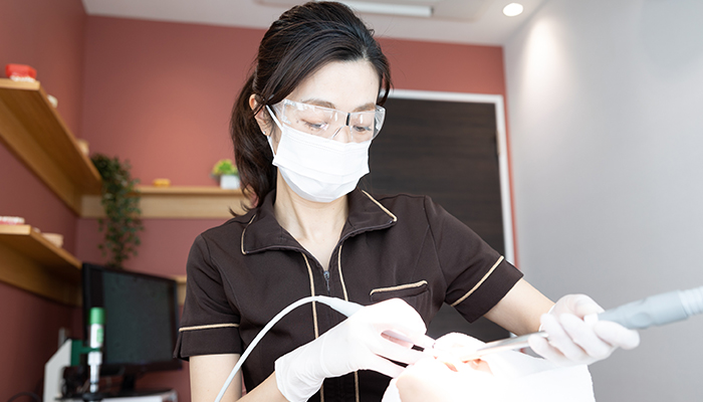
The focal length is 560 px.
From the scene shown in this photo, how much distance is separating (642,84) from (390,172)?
1634 mm

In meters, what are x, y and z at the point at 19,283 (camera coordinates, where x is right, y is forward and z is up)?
(-1.30, 2.21, -0.33)

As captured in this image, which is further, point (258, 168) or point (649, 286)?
point (649, 286)

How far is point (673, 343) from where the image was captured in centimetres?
232

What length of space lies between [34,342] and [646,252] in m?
2.73

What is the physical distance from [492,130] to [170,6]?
7.46 ft

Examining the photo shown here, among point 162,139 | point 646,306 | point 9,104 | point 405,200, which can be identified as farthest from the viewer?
point 162,139

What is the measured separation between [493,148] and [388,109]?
795 mm

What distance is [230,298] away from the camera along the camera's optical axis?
115cm

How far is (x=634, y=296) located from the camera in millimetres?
2580

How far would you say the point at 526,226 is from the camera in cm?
366

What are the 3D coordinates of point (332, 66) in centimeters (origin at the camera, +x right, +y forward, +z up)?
(-4, 115, 28)

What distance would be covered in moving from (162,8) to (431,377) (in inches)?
131

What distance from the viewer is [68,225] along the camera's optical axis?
3066 millimetres

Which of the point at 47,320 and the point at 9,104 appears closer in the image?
the point at 9,104

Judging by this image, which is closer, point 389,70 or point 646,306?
point 646,306

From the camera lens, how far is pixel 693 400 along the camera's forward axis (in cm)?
222

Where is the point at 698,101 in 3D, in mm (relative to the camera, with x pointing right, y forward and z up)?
(1392, 2250, 401)

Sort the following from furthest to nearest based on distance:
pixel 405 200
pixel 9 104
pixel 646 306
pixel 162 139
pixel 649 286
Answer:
pixel 162 139
pixel 649 286
pixel 9 104
pixel 405 200
pixel 646 306

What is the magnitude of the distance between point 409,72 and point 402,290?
2.95 metres

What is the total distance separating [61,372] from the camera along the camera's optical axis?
2.37m

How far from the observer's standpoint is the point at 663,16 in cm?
243

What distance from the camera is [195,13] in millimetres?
3568
